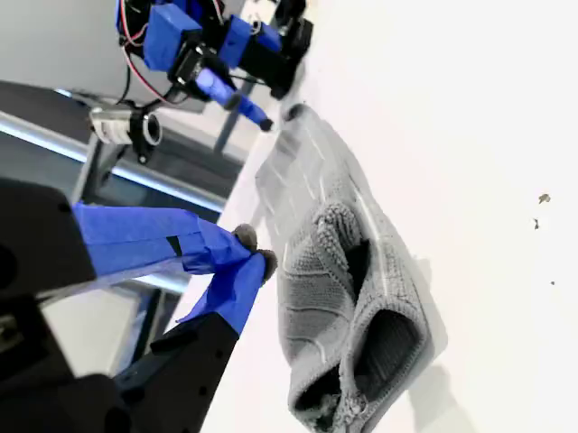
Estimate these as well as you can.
### In this picture, how far from the camera is the spot at 542,50?
155 millimetres

### Tell me: the spot at 397,399 or the spot at 407,238, which is nearer the camera?
the spot at 397,399

### Hey, which is nearer the camera, the spot at 489,266 or the spot at 507,403?
the spot at 507,403

### So how far away from us is the spot at 502,419 in this picture?
122 millimetres

### what depth is the spot at 528,210 at
137 millimetres

### Calculate the distance from the spot at 542,50 to the spot at 528,210.
66 millimetres

